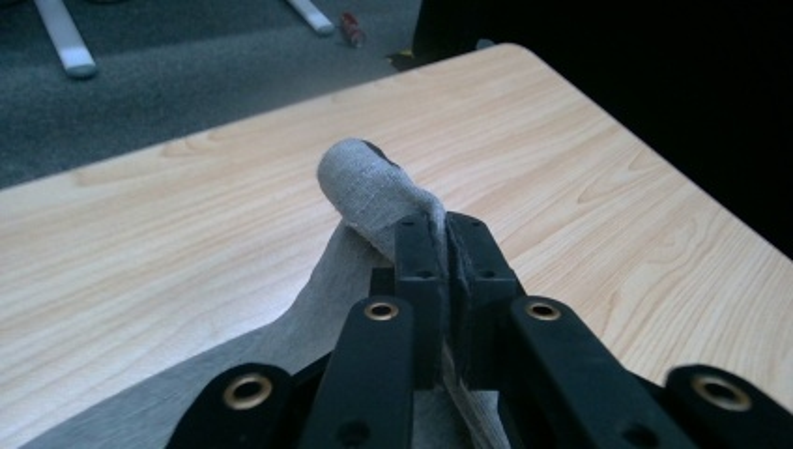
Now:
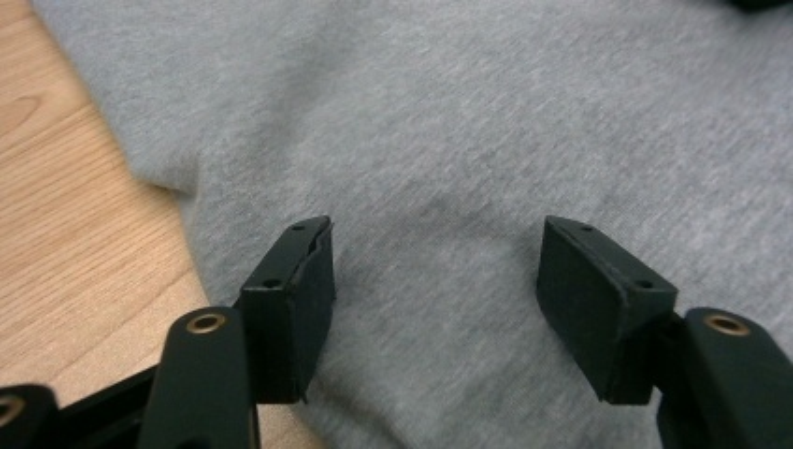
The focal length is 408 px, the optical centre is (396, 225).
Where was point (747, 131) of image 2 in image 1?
out of view
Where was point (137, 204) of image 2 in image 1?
out of view
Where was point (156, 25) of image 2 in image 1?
out of view
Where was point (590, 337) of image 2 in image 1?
on the gripper
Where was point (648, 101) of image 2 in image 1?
out of view
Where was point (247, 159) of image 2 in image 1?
out of view
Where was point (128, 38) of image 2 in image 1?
out of view
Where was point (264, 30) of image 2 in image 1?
out of view
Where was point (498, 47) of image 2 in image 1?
out of view
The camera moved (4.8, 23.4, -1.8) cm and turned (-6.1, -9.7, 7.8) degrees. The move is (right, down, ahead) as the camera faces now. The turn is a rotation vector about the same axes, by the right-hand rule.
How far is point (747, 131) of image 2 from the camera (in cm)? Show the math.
Match in image 1: out of view, so can't triangulate
Depth by eye ≈ 11.4 cm
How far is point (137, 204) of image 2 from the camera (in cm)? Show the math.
Match in image 1: out of view, so can't triangulate
Depth by eye ≈ 12.3 cm
